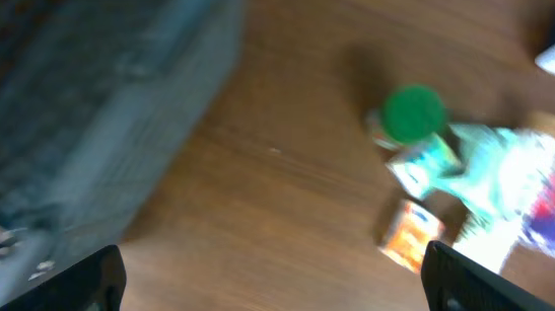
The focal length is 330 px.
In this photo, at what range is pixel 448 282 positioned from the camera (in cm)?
8.2

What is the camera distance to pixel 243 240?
0.43m

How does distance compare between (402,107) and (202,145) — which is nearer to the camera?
(402,107)

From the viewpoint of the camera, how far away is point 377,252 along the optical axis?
1.437ft

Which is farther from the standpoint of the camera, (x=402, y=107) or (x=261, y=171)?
(x=261, y=171)

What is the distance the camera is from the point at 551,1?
1.565 feet

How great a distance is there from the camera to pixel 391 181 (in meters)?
0.45

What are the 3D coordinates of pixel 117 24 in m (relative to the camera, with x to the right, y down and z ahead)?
(-0.206, -0.168, 0.414)

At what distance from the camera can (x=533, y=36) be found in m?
0.47

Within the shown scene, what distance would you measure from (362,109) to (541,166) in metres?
0.23

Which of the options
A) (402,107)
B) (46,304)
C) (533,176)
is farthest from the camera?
(533,176)

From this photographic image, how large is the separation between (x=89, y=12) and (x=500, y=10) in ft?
1.88

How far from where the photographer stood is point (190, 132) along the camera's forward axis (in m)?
0.44

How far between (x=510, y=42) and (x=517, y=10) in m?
0.05

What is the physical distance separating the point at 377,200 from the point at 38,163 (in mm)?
431

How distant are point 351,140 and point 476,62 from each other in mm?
217

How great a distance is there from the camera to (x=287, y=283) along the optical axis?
431 mm

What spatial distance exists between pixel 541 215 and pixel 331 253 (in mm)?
257

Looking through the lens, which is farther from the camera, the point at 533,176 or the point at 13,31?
the point at 533,176

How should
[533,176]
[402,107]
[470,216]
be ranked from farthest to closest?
1. [470,216]
2. [533,176]
3. [402,107]

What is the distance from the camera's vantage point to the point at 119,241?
1.399 ft

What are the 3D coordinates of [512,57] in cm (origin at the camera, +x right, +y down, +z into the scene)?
(34.0, -14.2, 46.8)

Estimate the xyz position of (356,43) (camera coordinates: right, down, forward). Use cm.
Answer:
(11.2, -16.0, 46.1)
